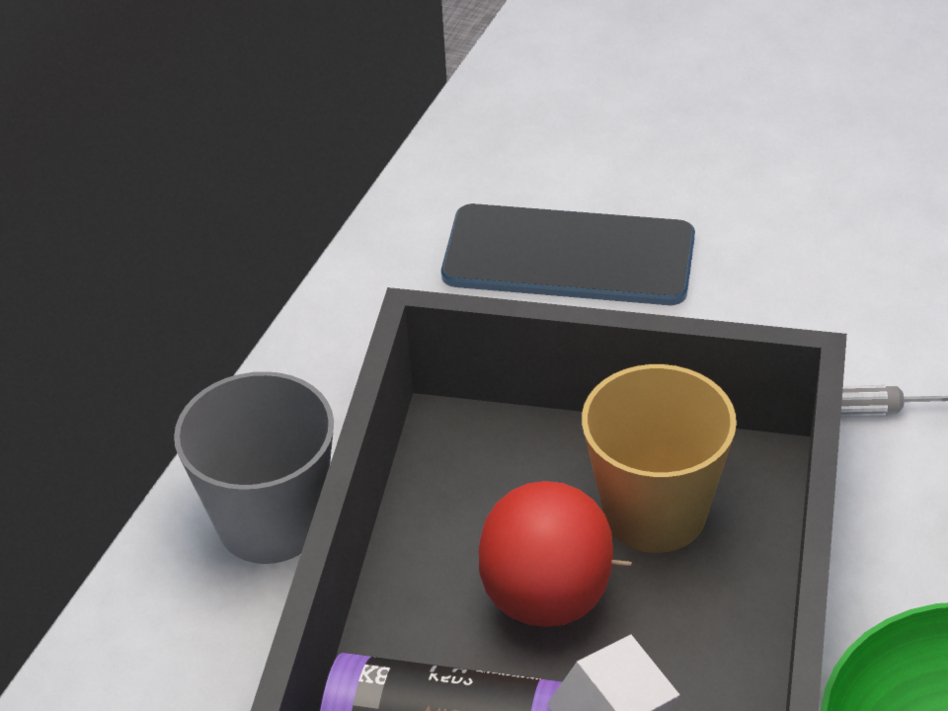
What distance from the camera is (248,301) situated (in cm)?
175.2

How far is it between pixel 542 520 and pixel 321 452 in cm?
12.5

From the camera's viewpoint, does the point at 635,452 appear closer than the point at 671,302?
Yes

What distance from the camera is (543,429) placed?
1.104 meters

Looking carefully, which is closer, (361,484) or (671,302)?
(361,484)

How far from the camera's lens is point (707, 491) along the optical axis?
39.47 inches

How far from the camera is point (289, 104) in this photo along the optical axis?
172.4 centimetres

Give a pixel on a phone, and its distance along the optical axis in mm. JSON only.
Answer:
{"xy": [570, 254], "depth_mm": 1201}

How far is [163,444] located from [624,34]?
57.2 cm

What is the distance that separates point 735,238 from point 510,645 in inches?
13.79

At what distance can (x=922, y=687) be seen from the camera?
95.6 cm

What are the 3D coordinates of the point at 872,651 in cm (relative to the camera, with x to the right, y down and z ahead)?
(19.8, 14.7, 94.5)

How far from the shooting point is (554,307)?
1.071m

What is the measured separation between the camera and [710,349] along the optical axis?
1056 mm

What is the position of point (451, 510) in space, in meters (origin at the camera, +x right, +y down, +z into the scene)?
(-0.012, 0.086, 1.063)

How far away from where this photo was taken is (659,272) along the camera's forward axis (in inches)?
46.70

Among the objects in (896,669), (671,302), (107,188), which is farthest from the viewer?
(107,188)
